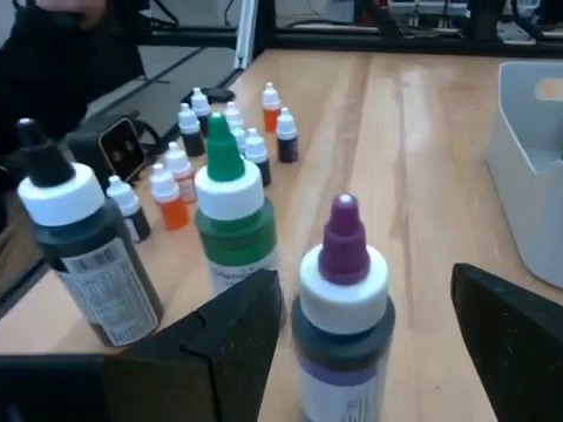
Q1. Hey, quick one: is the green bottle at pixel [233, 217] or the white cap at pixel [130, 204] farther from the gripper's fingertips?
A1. The white cap

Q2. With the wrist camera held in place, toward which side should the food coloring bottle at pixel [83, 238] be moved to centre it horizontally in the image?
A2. Right

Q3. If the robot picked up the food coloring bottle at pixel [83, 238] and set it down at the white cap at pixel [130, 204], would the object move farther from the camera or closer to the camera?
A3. Farther

